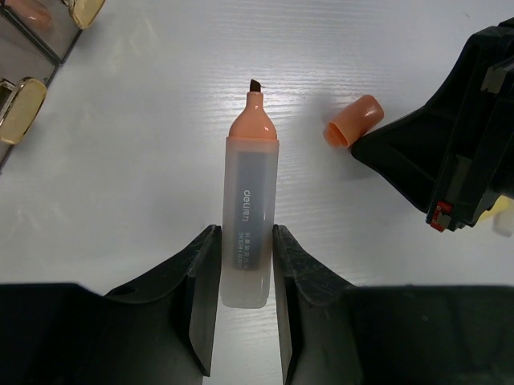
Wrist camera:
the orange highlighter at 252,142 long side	10.2 cm
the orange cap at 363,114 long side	4.5 cm
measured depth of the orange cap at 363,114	22.7 cm
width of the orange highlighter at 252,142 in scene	2.2 cm
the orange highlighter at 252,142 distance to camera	13.4 cm
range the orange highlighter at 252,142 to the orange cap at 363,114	12.7 cm
